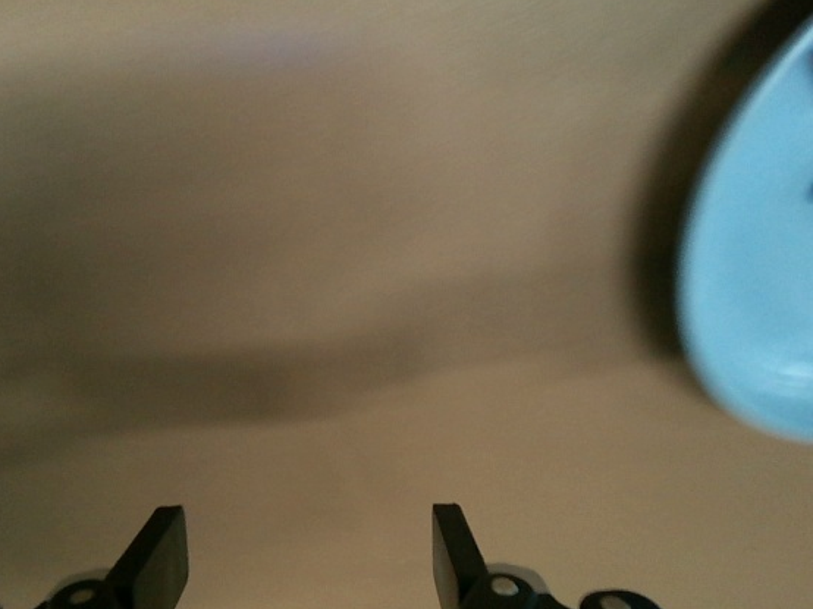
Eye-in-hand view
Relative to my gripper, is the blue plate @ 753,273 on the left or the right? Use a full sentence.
Compared with the jaws, the blue plate @ 753,273 is off to the right.
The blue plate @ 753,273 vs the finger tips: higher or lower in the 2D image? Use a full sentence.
The blue plate @ 753,273 is higher in the 2D image.
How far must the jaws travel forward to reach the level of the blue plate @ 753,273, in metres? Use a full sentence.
Counting only the direction the gripper points, the blue plate @ 753,273 is ahead of the jaw tips by 0.060 m.
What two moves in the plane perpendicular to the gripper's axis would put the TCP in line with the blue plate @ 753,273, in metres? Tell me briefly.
Move the gripper 0.168 m right and 0.070 m up.
